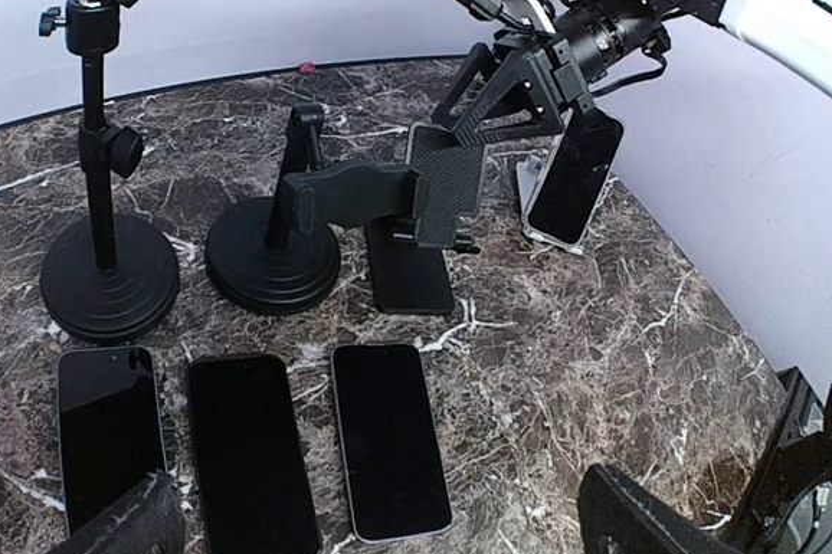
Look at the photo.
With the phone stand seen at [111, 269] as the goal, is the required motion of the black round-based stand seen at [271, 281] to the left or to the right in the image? left
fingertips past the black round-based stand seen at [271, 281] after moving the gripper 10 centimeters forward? No.
